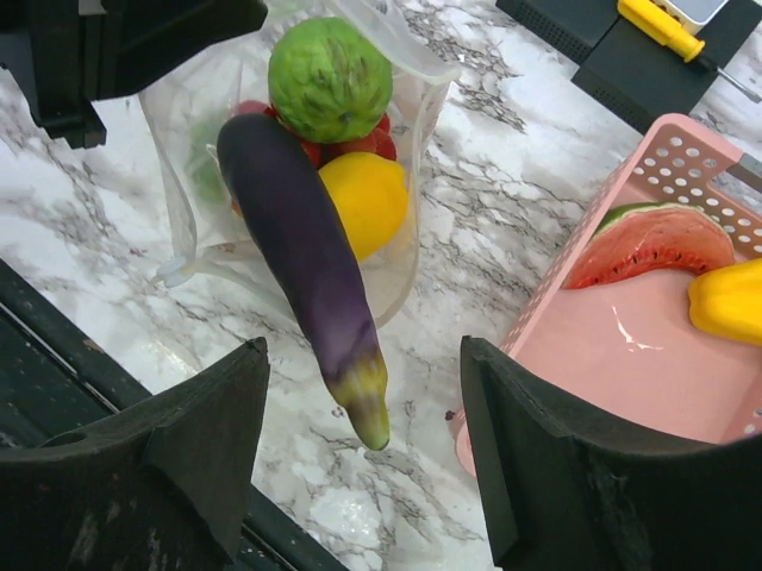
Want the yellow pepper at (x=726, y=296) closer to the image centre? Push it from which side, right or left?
Right

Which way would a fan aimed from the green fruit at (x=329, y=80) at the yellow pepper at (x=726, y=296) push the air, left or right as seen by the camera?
Right

